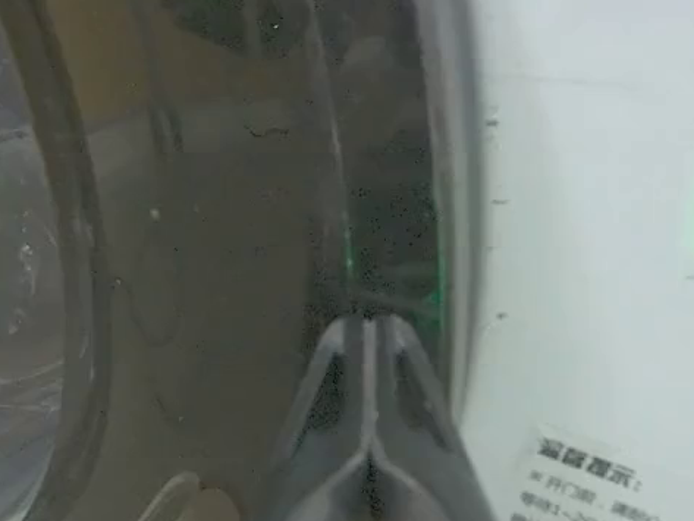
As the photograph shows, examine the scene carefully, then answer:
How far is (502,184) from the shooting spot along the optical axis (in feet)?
0.442

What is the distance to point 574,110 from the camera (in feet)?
0.414

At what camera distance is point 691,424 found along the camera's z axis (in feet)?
0.451

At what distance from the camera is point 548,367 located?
0.143m

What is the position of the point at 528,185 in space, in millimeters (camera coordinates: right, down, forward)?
(33, -14, 133)

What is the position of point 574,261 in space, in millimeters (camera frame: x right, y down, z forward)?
(42, 0, 135)

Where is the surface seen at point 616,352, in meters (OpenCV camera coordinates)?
(0.052, 0.018, 0.138)

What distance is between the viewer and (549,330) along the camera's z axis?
141 mm

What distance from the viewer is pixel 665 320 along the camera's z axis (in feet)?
0.435

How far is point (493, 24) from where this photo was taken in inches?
4.99

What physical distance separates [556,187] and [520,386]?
0.042 metres

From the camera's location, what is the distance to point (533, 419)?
14.8 cm

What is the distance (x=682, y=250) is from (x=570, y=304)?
2.2 cm

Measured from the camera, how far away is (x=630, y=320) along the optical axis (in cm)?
13.5
